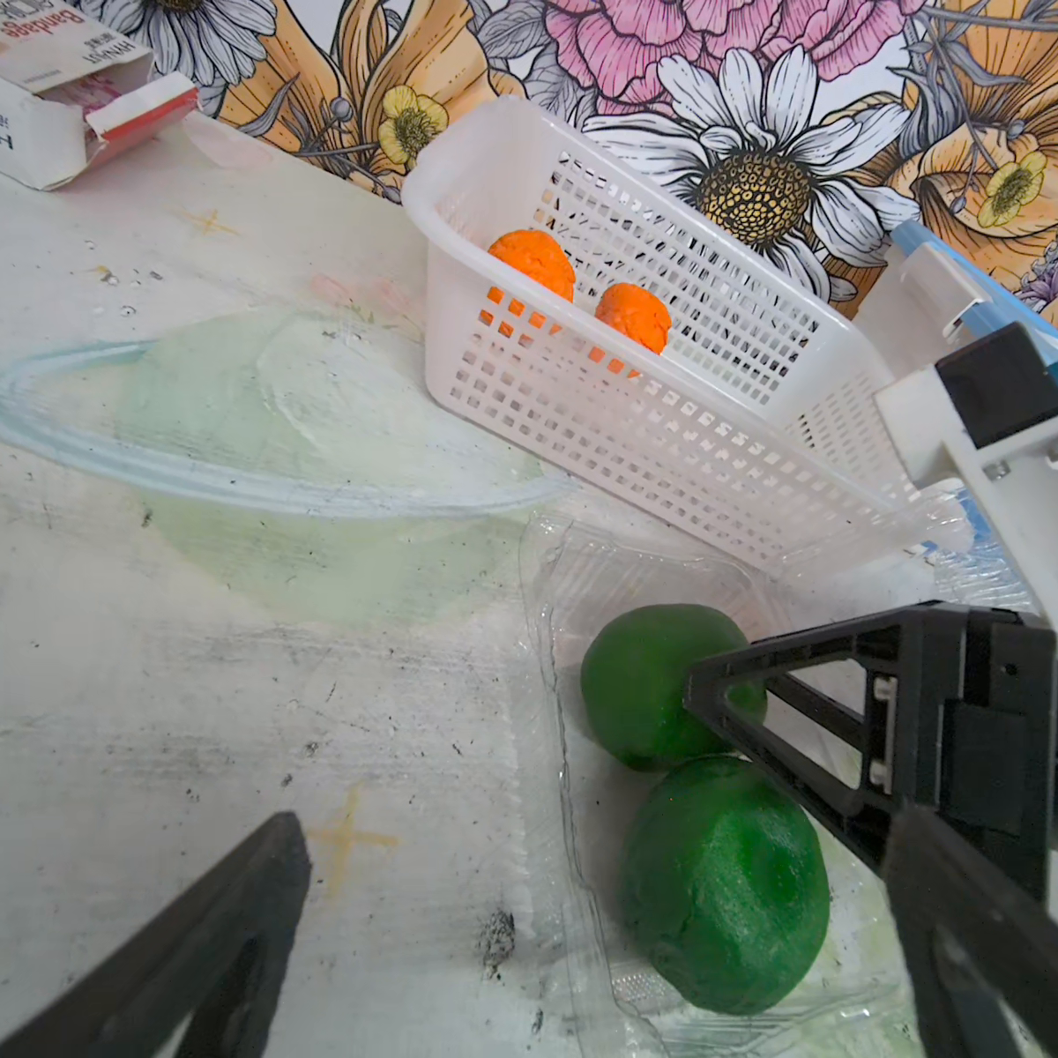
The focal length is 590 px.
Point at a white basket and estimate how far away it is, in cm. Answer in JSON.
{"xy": [739, 443], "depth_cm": 29.9}
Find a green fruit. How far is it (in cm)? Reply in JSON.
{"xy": [726, 887], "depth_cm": 19.0}
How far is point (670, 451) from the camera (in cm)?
31.7
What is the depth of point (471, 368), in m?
0.30
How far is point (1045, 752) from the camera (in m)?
0.14
